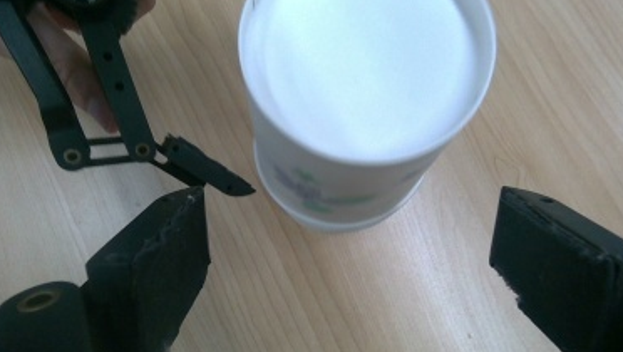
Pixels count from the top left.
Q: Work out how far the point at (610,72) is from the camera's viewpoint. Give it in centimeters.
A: It's 27.2 centimeters away.
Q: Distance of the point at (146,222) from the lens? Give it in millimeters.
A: Roughly 76 millimeters.
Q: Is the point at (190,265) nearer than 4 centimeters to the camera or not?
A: no
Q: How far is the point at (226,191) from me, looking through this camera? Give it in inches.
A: Depth: 6.3 inches.
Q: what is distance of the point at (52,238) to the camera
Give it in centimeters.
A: About 26.1 centimeters from the camera.
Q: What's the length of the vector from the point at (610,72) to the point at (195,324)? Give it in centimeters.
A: The distance is about 35.7 centimeters.
